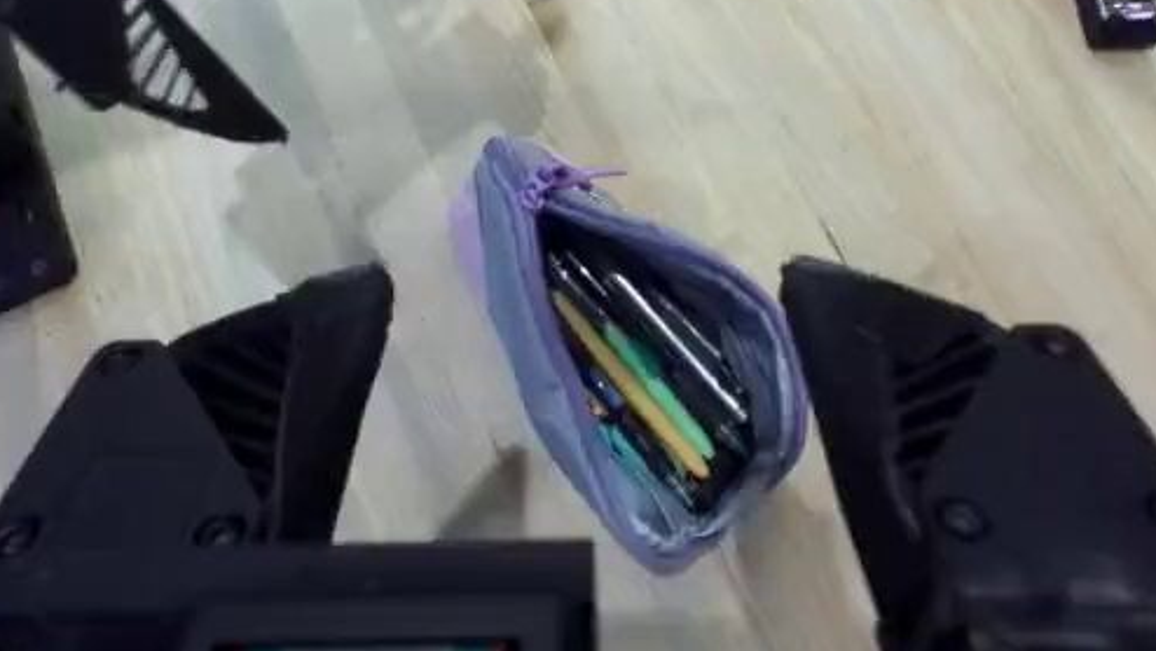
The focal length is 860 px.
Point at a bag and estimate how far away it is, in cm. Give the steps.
Position in the image: (532, 190)
Endpoints: (531, 415), (700, 246)
Apparent size = √((700 − 531)² + (415 − 246)²) = 239 px
Physical size ≈ 10.1 cm
Distance = focal length × physical size ÷ apparent size = 860 × 10.1 ÷ 239 = 36.3 cm
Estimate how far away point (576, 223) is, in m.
0.39
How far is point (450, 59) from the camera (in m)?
0.51
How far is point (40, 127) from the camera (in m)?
0.49
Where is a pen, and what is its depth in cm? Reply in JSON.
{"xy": [600, 352], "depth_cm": 41.3}
